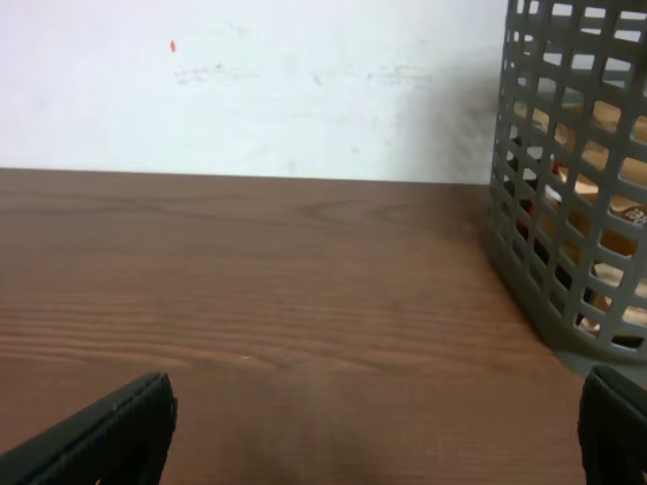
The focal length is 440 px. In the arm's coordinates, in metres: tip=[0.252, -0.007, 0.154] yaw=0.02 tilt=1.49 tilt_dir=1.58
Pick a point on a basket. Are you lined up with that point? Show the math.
Basket: at (632, 217)
Where the gripper would land if it went straight down: below the image
Error right in the image ≈ 0.169 m
Error up in the image ≈ 0.164 m
Image right, in the arm's axes = (cos(yaw), sin(yaw)) = (cos(0.02), sin(0.02)) = (1.000, 0.020)
Image up, in the arm's axes = (-sin(yaw), cos(yaw)) = (-0.020, 1.000)
Move = error right · image right + error up · image up = 0.169 · (1.000, 0.020) + 0.164 · (-0.020, 1.000) = (0.166, 0.167) m
Goal = tip + move = (0.252, -0.007) + (0.166, 0.167) = (0.418, 0.160) m
Length of the move = √(0.166² + 0.167²) = 0.235 m
Lined up (within 0.02 m)? 0.235 ≥ 0.02, so no
